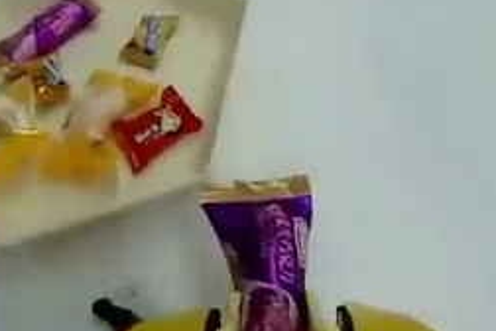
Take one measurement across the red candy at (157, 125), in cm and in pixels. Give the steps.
Real span: about 4.1 cm
Opposite edges: (122, 150), (185, 106)
Span in pixels = sqrt((185 - 122)^2 + (150 - 106)^2) = 77 px
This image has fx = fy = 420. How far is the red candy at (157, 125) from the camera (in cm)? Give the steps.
Distance = focal length * real span / span in pixels = 420 * 4.1 / 77 = 22.4 cm
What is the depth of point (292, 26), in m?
0.278
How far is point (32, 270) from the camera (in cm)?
18.6
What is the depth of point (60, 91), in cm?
23.0
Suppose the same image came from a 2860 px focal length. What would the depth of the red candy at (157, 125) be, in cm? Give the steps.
Distance = focal length * real span / span in pixels = 2860 * 4.1 / 77 = 152.3 cm
